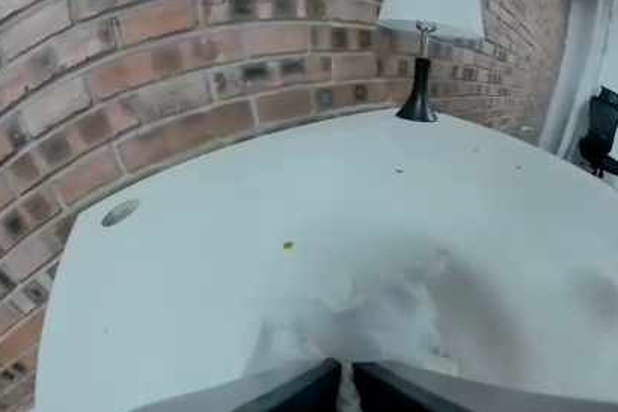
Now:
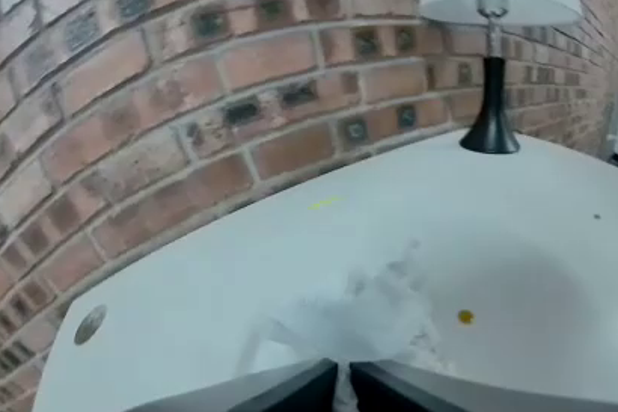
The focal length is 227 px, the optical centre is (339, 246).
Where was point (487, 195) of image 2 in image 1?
[409, 136]
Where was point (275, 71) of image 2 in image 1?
[279, 48]
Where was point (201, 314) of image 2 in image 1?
[242, 181]
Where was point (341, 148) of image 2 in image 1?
[316, 108]
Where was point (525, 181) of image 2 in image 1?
[434, 133]
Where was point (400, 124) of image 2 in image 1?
[355, 98]
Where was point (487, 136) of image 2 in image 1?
[414, 110]
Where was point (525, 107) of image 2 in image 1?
[449, 97]
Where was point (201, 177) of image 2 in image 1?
[218, 113]
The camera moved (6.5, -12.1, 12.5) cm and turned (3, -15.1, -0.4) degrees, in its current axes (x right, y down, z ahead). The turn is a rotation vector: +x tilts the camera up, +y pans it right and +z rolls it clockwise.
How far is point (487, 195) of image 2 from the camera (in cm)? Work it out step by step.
Same point in image 1: (409, 136)
Lens distortion: too large to triangulate
Estimated depth ≈ 20.9 cm
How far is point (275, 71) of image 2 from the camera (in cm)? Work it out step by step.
Same point in image 1: (279, 48)
Lens distortion: too large to triangulate
Estimated depth ≈ 23.1 cm
